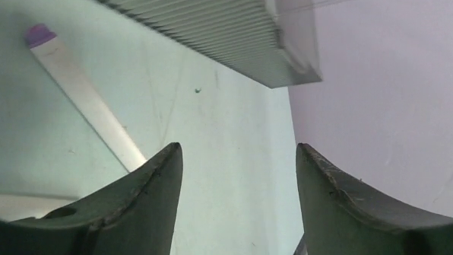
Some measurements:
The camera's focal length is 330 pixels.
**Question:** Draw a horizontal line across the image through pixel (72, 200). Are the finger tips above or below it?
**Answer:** above

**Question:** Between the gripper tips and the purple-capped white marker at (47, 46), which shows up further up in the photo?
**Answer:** the purple-capped white marker at (47, 46)

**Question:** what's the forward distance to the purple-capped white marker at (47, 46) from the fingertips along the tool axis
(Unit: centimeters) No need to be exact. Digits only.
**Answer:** 3

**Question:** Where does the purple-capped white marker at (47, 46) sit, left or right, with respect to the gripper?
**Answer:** left

